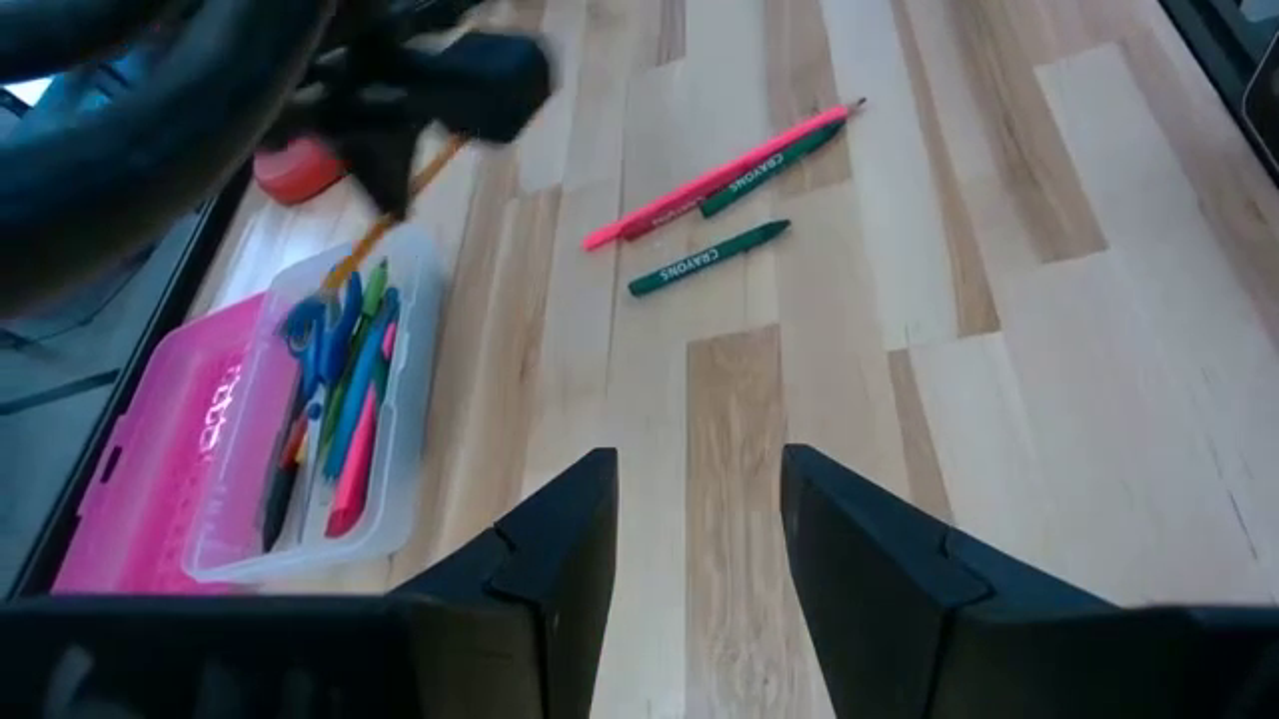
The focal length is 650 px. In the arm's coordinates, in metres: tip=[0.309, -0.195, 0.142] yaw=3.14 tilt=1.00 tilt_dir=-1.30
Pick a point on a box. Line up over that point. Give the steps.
Box: pixel (320, 422)
Spot straight below the gripper: (843, 642)
Error right in the image: about -0.271 m
Error up in the image: about 0.136 m
Image right, in the arm's axes = (cos(yaw), sin(yaw)) = (cos(3.14), sin(3.14)) = (-1.000, 0.002)
Image up, in the arm's axes = (-sin(yaw), cos(yaw)) = (-0.002, -1.000)
Move = error right * image right + error up * image up = -0.271 * (-1.000, 0.002) + 0.136 * (-0.002, -1.000) = (0.271, -0.137) m
Target = tip + move = (0.309, -0.195) + (0.271, -0.137) = (0.580, -0.332) m
Length of the move = sqrt(0.271^2 + (-0.137)^2) = 0.304 m
Already lined up (within 0.02 m)? 0.304 >= 0.02, so no
